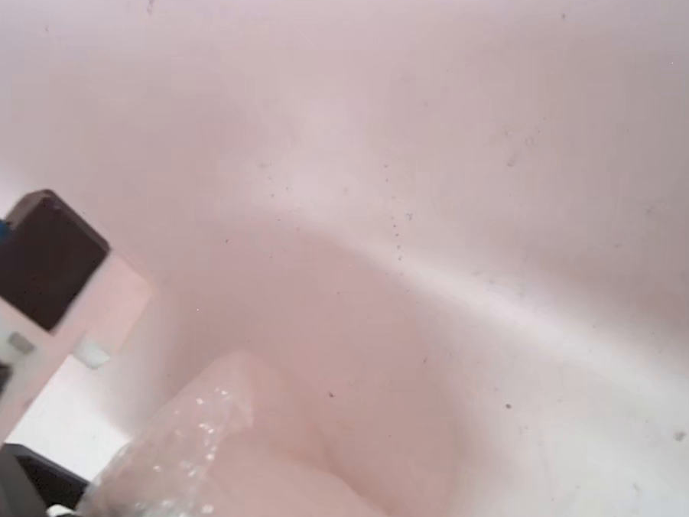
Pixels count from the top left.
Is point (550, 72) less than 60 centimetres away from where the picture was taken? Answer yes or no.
yes
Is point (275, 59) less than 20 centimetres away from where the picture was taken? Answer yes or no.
no
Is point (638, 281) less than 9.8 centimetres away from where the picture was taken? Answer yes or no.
no
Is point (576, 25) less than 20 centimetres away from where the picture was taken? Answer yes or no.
no
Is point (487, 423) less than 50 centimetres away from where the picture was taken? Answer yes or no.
yes
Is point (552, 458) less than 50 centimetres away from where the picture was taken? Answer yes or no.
yes
